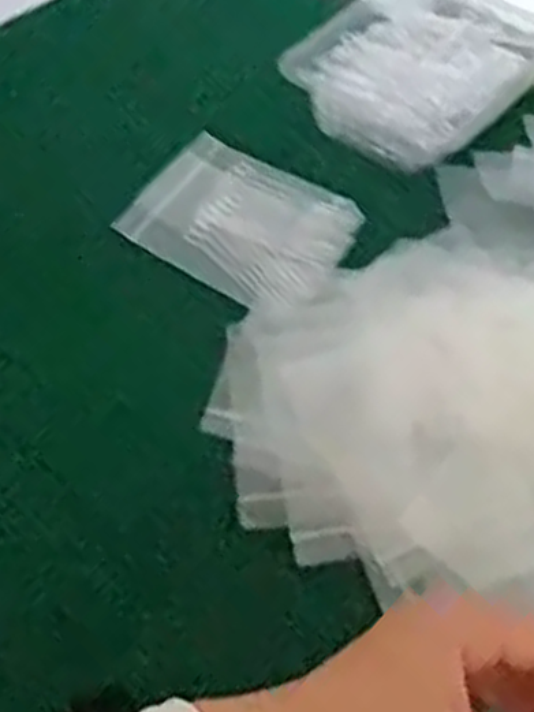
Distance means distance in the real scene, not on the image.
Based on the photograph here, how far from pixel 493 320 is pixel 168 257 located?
0.182m

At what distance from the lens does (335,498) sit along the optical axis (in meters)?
0.482

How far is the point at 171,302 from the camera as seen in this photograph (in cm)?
55.1

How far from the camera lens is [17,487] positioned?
476 millimetres

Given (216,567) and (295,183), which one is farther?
(295,183)

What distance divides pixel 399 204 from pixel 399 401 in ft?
0.518

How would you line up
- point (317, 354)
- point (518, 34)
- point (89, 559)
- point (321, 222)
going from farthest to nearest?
1. point (518, 34)
2. point (321, 222)
3. point (317, 354)
4. point (89, 559)

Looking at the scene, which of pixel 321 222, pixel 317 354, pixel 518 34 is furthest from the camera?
pixel 518 34

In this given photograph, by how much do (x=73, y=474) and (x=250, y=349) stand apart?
0.377 ft

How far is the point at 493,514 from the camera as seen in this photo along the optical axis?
1.574 feet

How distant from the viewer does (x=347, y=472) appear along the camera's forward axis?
488mm

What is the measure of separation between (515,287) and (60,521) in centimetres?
26.5

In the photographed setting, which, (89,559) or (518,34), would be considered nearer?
(89,559)

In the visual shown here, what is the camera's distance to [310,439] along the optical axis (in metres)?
0.497

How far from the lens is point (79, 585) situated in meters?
0.473

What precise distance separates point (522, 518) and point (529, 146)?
27.7cm

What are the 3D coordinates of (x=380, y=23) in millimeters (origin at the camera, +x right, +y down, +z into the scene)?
(78, -225, 670)

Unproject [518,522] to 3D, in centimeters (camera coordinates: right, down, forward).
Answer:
(11.4, 7.5, 47.9)

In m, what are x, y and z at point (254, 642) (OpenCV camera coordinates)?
(-0.006, 0.124, 0.466)

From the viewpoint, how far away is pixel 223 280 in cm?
57.2

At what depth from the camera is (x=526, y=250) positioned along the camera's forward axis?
59.2cm

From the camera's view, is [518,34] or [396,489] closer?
[396,489]

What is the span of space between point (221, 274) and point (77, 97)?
208mm
